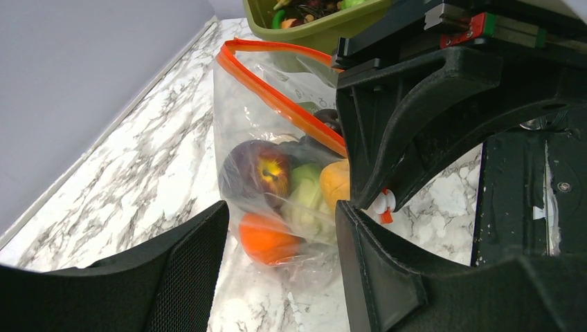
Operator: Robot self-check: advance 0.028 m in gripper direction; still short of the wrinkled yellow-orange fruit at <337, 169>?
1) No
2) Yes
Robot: 2
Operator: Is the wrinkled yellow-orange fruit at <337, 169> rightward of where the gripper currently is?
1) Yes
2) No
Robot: 1
